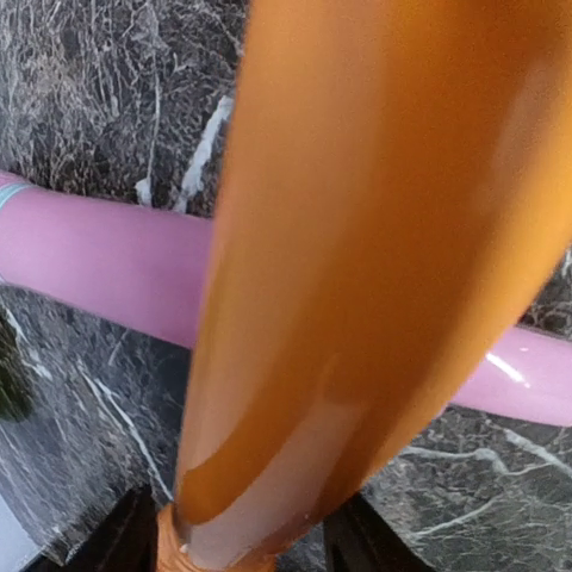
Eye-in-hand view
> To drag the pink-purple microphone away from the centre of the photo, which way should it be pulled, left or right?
Left.
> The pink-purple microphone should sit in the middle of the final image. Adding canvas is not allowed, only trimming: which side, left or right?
Right.
